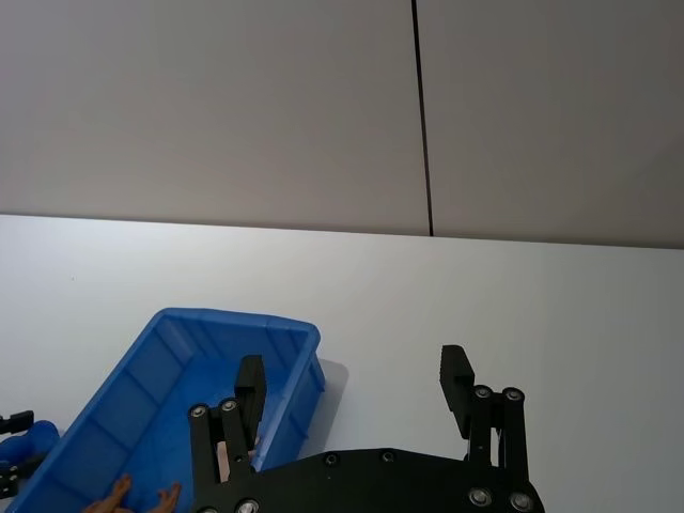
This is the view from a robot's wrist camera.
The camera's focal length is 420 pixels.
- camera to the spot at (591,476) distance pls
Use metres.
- Its depth is about 0.304 m.
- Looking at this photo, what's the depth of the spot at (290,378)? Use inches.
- Maybe 13.1 in.
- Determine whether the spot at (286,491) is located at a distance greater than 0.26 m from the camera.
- no
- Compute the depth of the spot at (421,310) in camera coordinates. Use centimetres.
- 45.2 cm, roughly.
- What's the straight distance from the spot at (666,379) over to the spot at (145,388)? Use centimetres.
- Around 45.8 cm, point to point.
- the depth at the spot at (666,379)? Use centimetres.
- It's roughly 34.4 cm from the lens.
